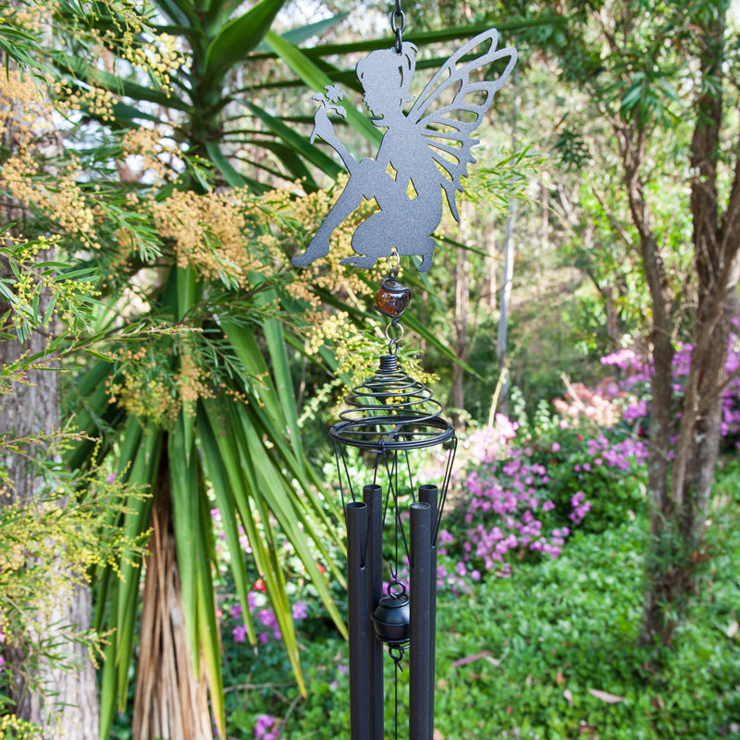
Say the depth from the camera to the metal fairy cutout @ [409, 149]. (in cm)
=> 46.3cm.
